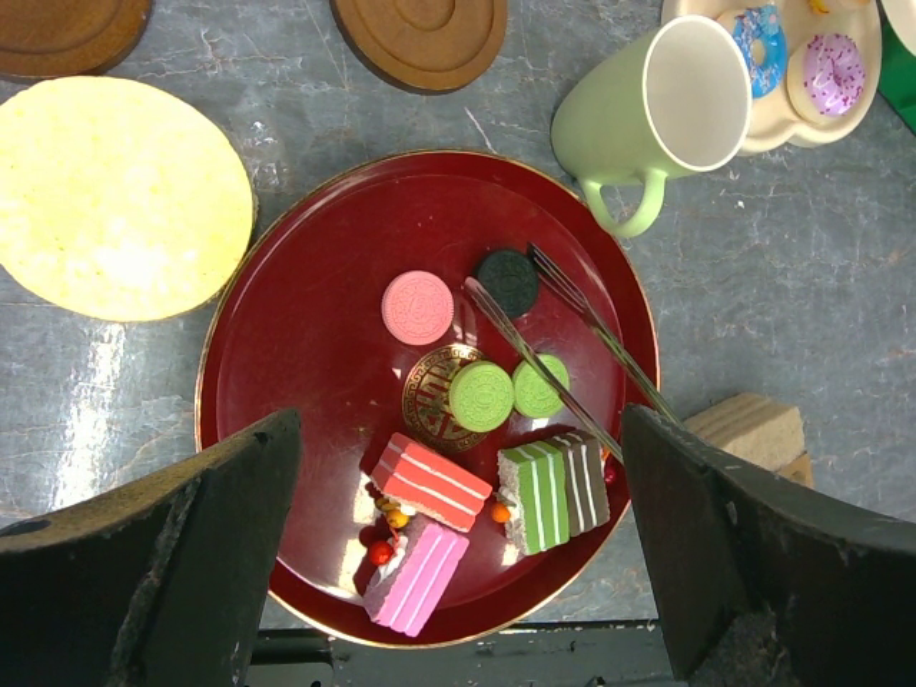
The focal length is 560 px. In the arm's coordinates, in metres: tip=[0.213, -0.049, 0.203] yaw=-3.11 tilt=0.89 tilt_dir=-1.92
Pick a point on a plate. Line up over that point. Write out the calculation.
Plate: at (301, 344)
Going straight down, the gripper lands at: (320, 361)
Offset right in the image ≈ -0.011 m
Offset up in the image ≈ 0.010 m
Image right, in the arm's axes = (cos(yaw), sin(yaw)) = (cos(-3.11), sin(-3.11)) = (-1.000, -0.032)
Image up, in the arm's axes = (-sin(yaw), cos(yaw)) = (0.032, -1.000)
Move = offset right · image right + offset up · image up = -0.011 · (-1.000, -0.032) + 0.010 · (0.032, -1.000) = (0.011, -0.010) m
Goal = tip + move = (0.213, -0.049) + (0.011, -0.010) = (0.224, -0.059) m
Distance to move = √(0.011² + (-0.010)²) = 0.015 m
Lined up before moving (within 0.02 m)? 0.015 < 0.02, so yes
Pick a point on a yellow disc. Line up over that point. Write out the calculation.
Yellow disc: at (115, 193)
Going straight down, the gripper lands at: (320, 361)
Offset right in the image ≈ -0.096 m
Offset up in the image ≈ 0.080 m
Image right, in the arm's axes = (cos(yaw), sin(yaw)) = (cos(-3.11), sin(-3.11)) = (-1.000, -0.032)
Image up, in the arm's axes = (-sin(yaw), cos(yaw)) = (0.032, -1.000)
Move = offset right · image right + offset up · image up = -0.096 · (-1.000, -0.032) + 0.080 · (0.032, -1.000) = (0.099, -0.077) m
Goal = tip + move = (0.213, -0.049) + (0.099, -0.077) = (0.312, -0.126) m
Distance to move = √(0.099² + (-0.077)²) = 0.125 m
Lined up before moving (within 0.02 m)? 0.125 ≥ 0.02, so no
